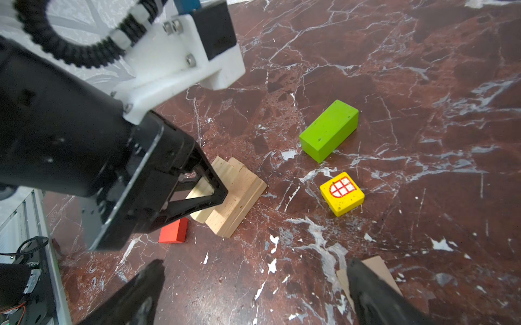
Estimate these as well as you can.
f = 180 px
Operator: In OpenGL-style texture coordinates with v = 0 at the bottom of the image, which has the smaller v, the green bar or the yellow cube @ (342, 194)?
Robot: The yellow cube.
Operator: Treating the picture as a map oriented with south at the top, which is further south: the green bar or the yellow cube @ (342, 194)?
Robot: The green bar.
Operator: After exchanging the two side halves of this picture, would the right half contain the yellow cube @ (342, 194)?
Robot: No.
